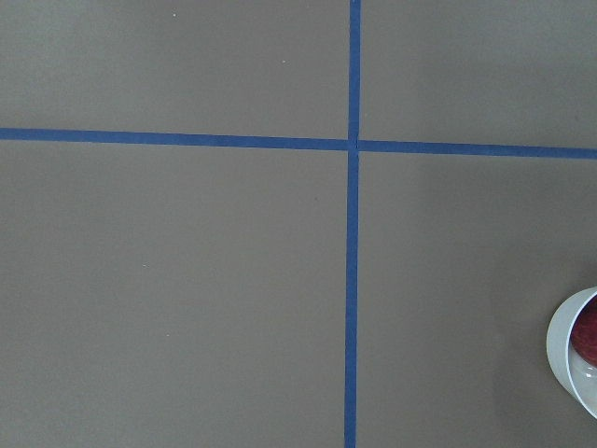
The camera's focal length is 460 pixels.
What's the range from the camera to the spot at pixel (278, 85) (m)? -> 0.395 m.
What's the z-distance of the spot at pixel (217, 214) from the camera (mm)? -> 388 mm.
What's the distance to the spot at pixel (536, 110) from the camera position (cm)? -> 40.7 cm.
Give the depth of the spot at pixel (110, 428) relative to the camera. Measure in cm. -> 37.1 cm.
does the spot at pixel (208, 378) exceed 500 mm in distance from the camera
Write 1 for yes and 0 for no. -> 0
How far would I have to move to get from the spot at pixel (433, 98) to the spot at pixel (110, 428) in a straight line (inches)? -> 15.3 in.
